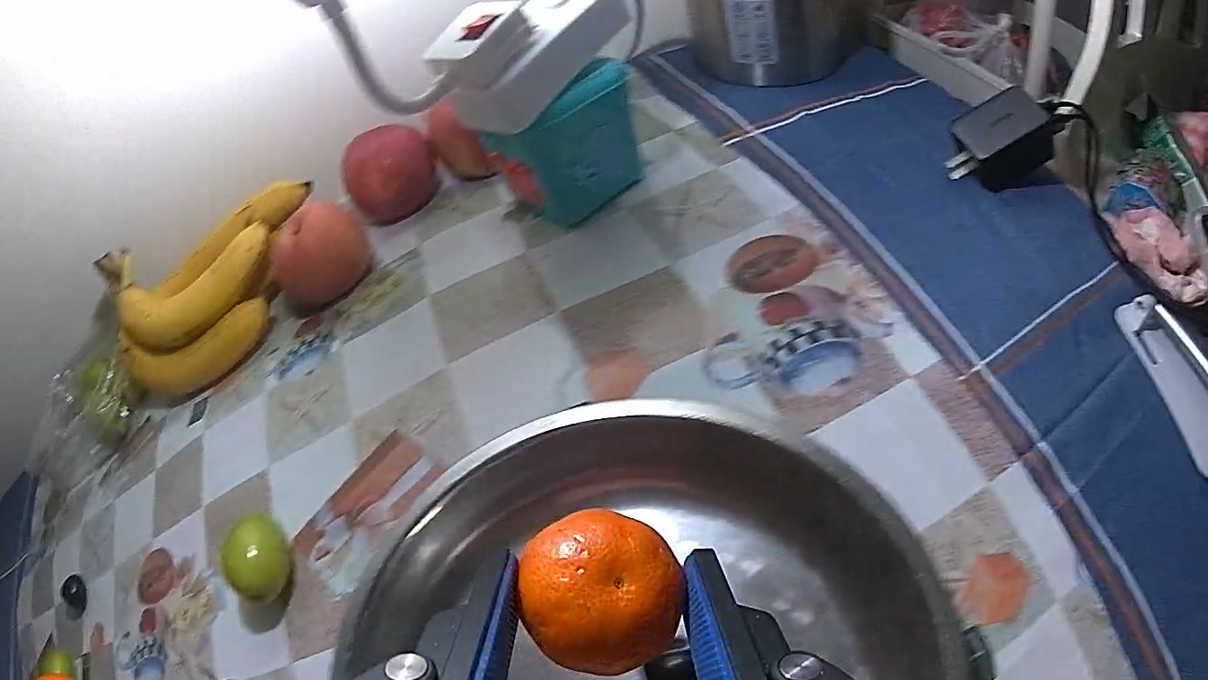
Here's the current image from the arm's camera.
From the camera's view, which way should the orange at 599,582 be slid if it is meant to get closer to the green apple at 255,545 sideways: right or left?
Left
With view-space z negative in front of the camera, would the green apple at 255,545 or the orange at 599,582 have a z of smaller magnitude? Answer the orange at 599,582 or the green apple at 255,545.
The orange
Viewed from the camera, which direction does the green apple at 255,545 move if it trades places with the orange at 599,582: right or left?
Right
